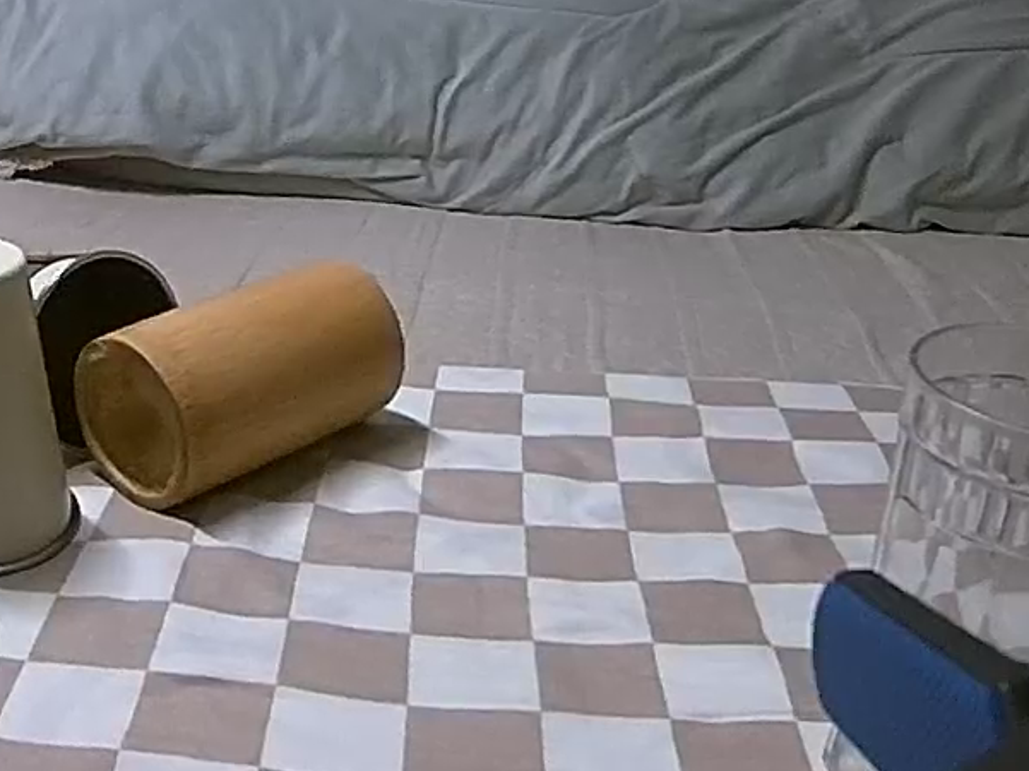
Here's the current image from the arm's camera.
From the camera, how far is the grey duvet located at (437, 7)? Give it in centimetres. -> 116 centimetres
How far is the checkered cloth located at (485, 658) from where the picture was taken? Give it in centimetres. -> 39 centimetres
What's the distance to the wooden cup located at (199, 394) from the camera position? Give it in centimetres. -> 45 centimetres
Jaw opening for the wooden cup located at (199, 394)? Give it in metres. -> 0.06 metres
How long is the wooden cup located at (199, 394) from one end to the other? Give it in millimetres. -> 132 millimetres
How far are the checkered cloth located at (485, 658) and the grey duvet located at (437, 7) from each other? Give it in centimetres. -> 85 centimetres
